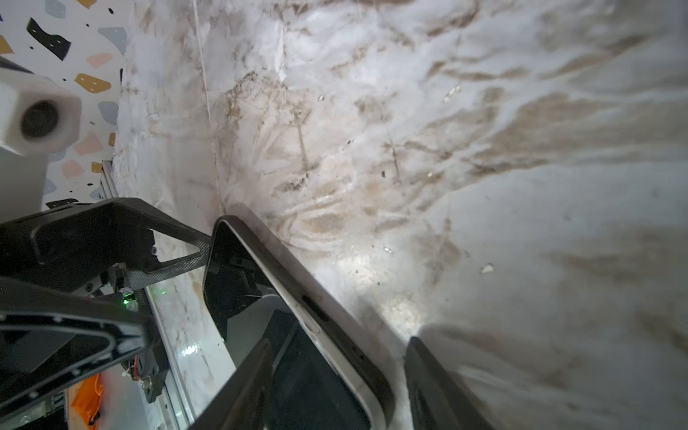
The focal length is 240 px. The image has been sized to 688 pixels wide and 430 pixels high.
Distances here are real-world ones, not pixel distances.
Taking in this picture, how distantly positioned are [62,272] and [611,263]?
25.4 centimetres

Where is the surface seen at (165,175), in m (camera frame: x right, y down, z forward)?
(-0.190, -0.038, 0.262)

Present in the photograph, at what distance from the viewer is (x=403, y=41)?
3.82 inches

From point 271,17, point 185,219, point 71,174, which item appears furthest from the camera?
point 71,174

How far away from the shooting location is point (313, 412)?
113 mm

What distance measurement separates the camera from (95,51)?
38.2 cm

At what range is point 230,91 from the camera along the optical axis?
17.7cm

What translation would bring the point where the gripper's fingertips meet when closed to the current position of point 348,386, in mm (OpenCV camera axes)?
(4, 14, 2)

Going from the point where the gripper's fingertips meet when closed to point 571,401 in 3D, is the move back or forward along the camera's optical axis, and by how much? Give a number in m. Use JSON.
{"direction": "back", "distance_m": 0.025}

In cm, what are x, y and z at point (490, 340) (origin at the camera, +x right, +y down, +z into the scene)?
(5.1, 4.0, 8.1)

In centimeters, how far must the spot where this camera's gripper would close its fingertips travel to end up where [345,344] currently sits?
1.7

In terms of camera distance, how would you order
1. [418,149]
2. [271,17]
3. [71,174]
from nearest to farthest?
[418,149], [271,17], [71,174]

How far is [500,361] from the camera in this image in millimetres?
79

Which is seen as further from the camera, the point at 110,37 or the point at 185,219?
the point at 110,37

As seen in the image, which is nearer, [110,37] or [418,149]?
[418,149]

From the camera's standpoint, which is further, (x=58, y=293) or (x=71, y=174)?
(x=71, y=174)

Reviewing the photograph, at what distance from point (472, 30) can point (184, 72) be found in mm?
248

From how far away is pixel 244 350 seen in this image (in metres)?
0.15

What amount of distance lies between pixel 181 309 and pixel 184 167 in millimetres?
132

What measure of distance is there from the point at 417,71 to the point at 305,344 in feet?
0.40

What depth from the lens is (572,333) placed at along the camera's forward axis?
0.225ft

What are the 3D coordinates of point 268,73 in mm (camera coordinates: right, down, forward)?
(-45, -81, 150)

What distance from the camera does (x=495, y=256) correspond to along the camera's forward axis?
0.261 feet

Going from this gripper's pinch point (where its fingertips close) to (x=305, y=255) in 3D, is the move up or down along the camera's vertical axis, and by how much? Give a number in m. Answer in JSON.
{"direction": "up", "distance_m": 0.029}

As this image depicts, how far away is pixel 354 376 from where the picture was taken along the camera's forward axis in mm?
98

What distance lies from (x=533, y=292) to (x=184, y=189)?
26.5 cm

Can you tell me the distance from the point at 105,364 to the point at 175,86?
23.1 centimetres
